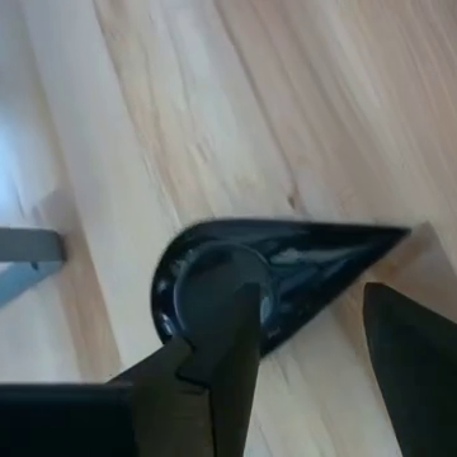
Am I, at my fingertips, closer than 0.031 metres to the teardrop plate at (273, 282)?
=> Yep.
